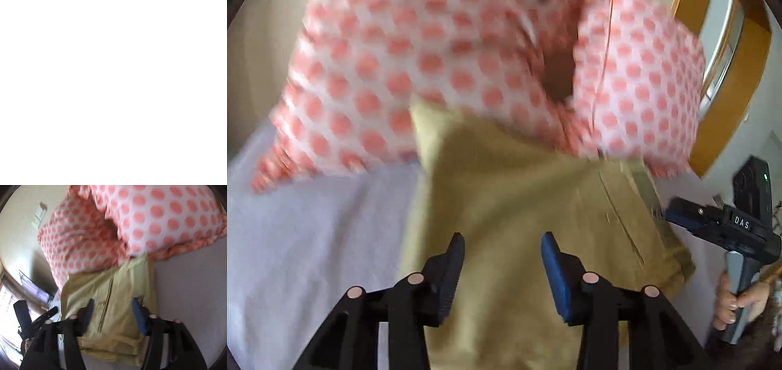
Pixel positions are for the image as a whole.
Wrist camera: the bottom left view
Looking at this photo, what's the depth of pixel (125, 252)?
About 25.9 centimeters from the camera.

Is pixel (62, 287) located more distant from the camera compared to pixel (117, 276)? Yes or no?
yes

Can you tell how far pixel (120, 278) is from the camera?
20.3 centimeters, roughly.

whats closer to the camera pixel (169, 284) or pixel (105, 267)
Pixel (169, 284) is closer to the camera.

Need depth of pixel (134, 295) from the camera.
Around 15.8 centimeters.

